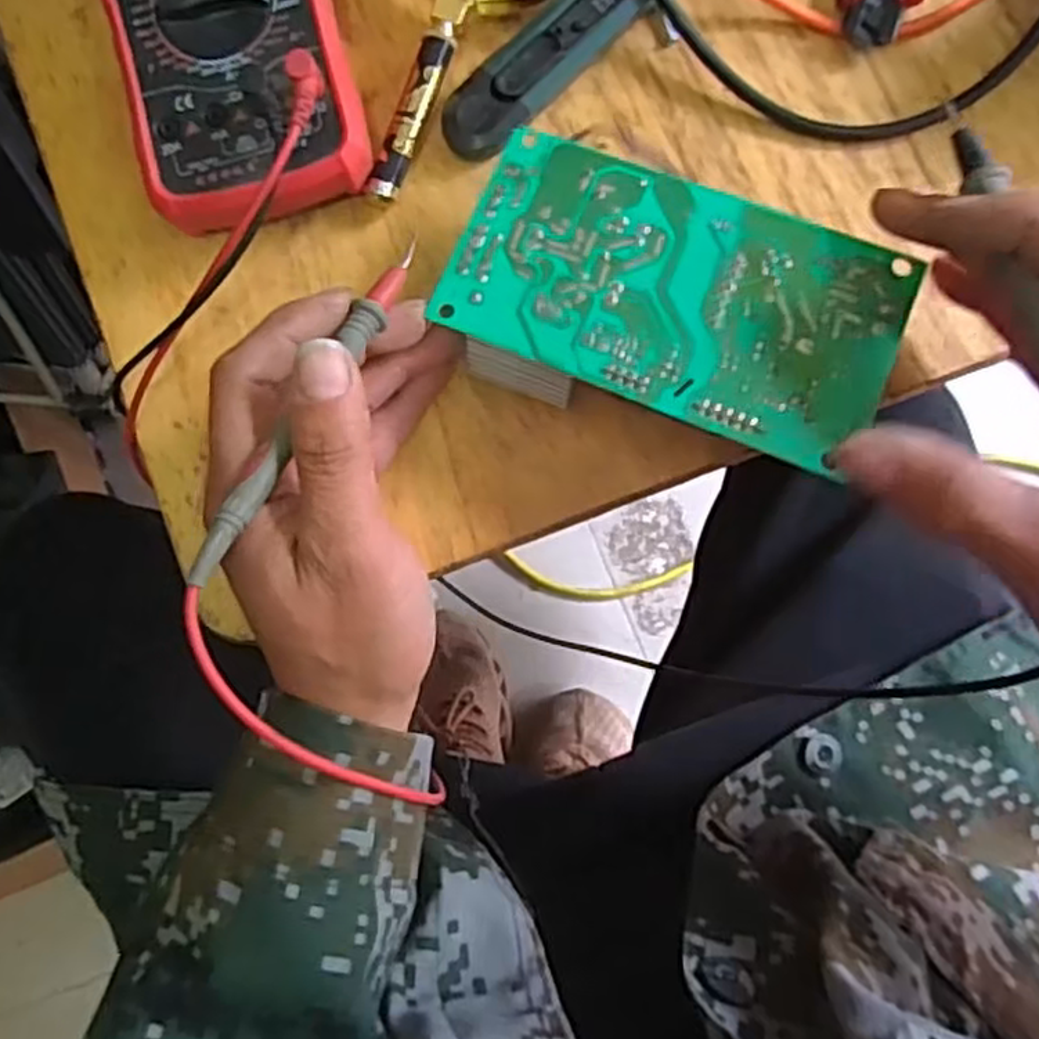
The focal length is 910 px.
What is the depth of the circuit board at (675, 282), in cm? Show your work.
Edge pixels: (467, 219), (890, 377)
Physical span ≈ 16.2 cm
Span in the image = √((890 − 467)² + (377 − 219)²) = 452 px
Depth = focal length × physical span / span in the image = 910 × 16.2 / 452 = 32.6 cm
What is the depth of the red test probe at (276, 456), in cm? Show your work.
Edge pixels: (412, 248), (194, 588)
Physical span ≈ 12.9 cm
Span in the image = √((412 − 194)² + (588 − 248)²) = 404 px
Depth = focal length × physical span / span in the image = 910 × 12.9 / 404 = 29.1 cm
